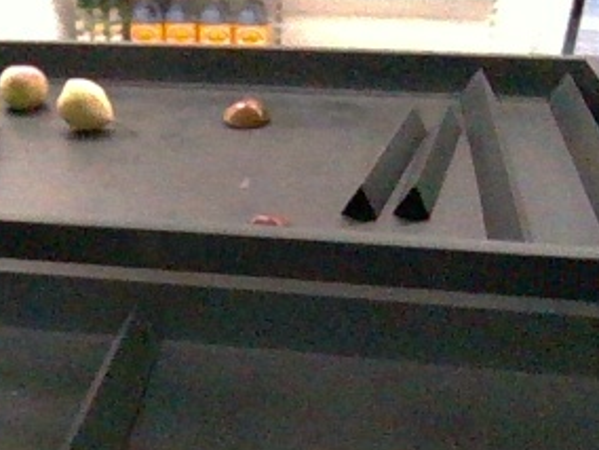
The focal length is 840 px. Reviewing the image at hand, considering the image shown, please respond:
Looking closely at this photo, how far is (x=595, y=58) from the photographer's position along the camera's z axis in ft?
5.014

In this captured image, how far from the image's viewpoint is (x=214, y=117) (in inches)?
57.46

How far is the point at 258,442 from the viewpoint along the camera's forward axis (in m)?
0.713

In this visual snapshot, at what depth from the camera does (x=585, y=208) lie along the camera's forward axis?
1.130 metres

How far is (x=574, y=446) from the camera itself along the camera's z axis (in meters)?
0.732

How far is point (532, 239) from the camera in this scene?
1031mm

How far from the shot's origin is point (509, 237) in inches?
39.92
